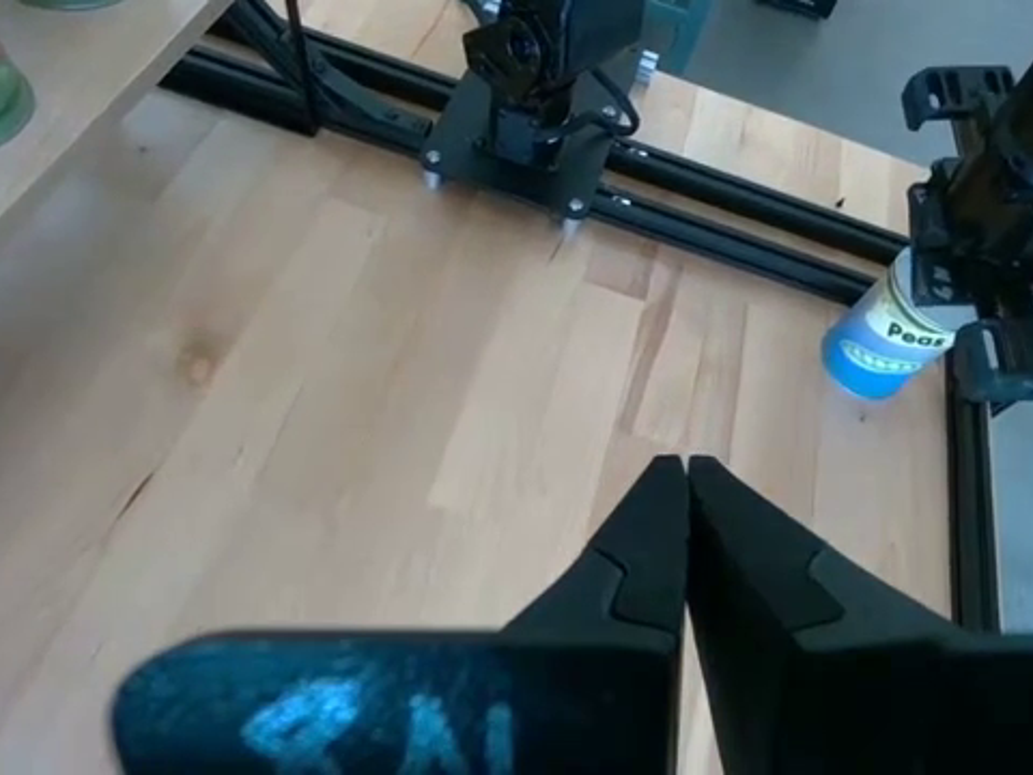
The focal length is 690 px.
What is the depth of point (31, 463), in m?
0.364
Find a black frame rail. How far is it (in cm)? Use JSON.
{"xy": [321, 87], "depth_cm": 48.6}
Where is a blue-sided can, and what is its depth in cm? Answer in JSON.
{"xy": [885, 336], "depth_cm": 44.8}
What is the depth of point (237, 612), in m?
0.353
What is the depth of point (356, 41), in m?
0.559
